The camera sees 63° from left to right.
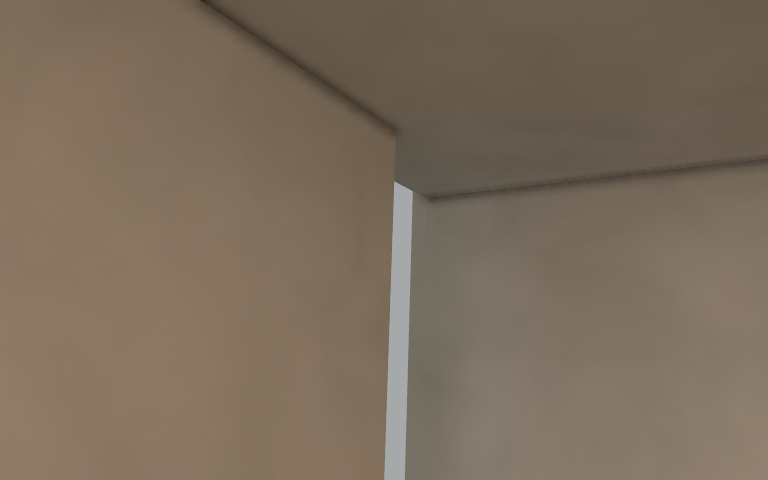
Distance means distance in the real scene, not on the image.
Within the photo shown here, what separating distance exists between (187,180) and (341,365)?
0.534 meters

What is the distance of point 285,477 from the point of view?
1141 millimetres

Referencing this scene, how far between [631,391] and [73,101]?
5.131 ft

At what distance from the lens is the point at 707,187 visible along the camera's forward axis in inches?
69.05

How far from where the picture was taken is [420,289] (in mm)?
2153

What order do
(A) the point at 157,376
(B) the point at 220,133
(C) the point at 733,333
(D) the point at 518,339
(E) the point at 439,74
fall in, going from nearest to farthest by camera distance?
(A) the point at 157,376 → (B) the point at 220,133 → (E) the point at 439,74 → (C) the point at 733,333 → (D) the point at 518,339

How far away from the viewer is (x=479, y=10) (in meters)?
1.039

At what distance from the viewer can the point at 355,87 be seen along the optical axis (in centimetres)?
134.7

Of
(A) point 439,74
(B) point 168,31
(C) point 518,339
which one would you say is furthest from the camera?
(C) point 518,339

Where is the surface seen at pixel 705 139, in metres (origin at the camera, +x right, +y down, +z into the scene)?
(0.805, -0.252, 1.571)

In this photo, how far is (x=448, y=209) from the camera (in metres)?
2.156

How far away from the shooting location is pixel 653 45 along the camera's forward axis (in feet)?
3.708

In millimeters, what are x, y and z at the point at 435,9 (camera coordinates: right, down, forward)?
(86, -383, 1041)

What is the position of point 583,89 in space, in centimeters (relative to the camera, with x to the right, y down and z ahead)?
(41.9, -31.6, 131.7)

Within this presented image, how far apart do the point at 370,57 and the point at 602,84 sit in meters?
0.483

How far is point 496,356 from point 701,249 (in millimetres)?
669

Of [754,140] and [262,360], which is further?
[754,140]

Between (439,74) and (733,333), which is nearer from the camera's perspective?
(439,74)

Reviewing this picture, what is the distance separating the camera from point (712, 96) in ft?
4.356

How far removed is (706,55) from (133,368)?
1117mm

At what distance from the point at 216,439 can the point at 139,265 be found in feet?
1.025

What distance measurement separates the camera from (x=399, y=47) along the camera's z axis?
117.0cm

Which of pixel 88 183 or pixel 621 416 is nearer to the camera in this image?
pixel 88 183
